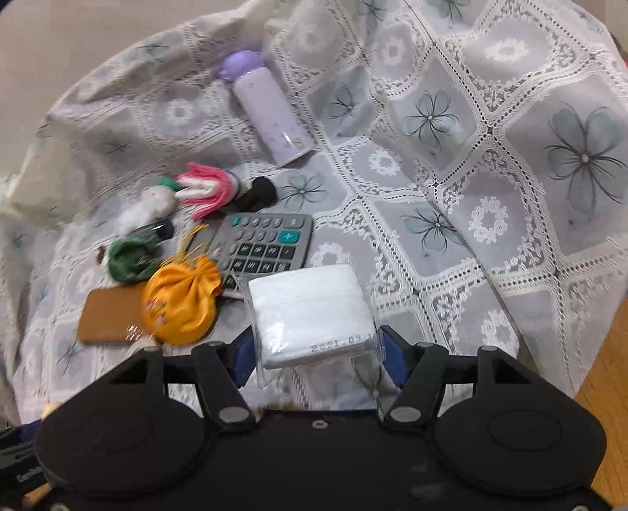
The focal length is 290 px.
Based on this photo, what's the distance between the spot at 526,95 and the spot at 243,224?
A: 17.9 cm
B: 31.8 cm
-> B: 31.8 cm
How far is the spot at 420,32 located from the spot at 283,214?
A: 2.8 cm
B: 6.0 cm
C: 28.6 cm
D: 13.2 cm
-> C: 28.6 cm
Check whether the distance from the camera to the spot at 151,34 exceeds 12 cm.
A: Yes
B: No
-> A: Yes
Estimate how far from the lens the spot at 526,95 is.
A: 7.5 cm
B: 15.8 cm
-> B: 15.8 cm
The spot at 406,95 — depth?
A: 15.1 cm
B: 30.9 cm
-> B: 30.9 cm
Are the camera and the spot at 437,300 separated by more than 13 cm?
A: Yes
B: No
-> A: Yes
